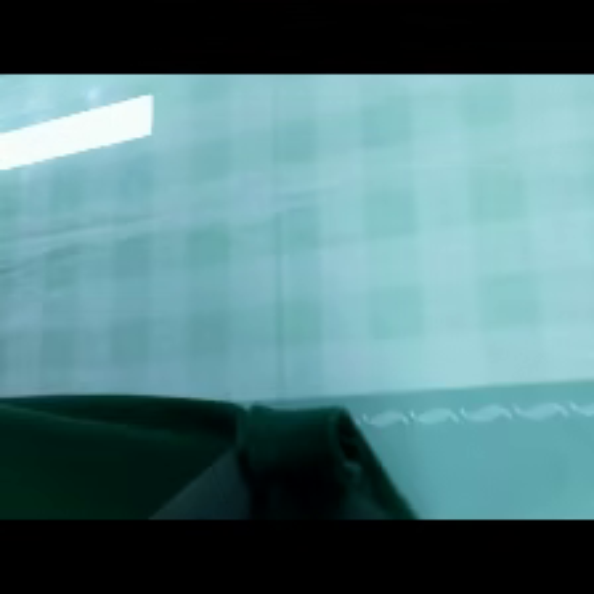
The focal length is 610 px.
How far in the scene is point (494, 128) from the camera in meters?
0.47

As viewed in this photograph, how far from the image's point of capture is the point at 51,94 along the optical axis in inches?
25.18

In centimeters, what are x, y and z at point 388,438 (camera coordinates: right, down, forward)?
(9.8, 8.2, 45.5)

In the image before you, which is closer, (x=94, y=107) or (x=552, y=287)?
(x=552, y=287)

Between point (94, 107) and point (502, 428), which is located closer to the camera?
point (502, 428)

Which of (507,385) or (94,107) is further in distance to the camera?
(94,107)

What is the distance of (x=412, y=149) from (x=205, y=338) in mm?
232

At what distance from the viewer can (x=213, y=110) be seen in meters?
0.57

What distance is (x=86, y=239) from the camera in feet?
1.94

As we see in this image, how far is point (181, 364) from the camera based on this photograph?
52.8cm

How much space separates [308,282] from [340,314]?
3.9cm

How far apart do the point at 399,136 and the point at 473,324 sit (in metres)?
0.17

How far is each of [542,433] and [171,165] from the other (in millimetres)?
391

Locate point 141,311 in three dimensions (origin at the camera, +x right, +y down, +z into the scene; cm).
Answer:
(-10.5, -1.7, 55.2)

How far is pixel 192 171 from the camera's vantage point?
56.5 cm

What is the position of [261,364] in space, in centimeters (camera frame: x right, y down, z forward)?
(0.3, 2.9, 50.4)

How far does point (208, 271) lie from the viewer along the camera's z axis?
0.54 meters

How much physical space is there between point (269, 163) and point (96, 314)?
211mm

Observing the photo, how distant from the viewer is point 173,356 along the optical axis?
53.2 cm

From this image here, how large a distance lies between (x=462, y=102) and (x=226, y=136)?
20.6 centimetres

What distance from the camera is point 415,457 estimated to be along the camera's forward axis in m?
0.45
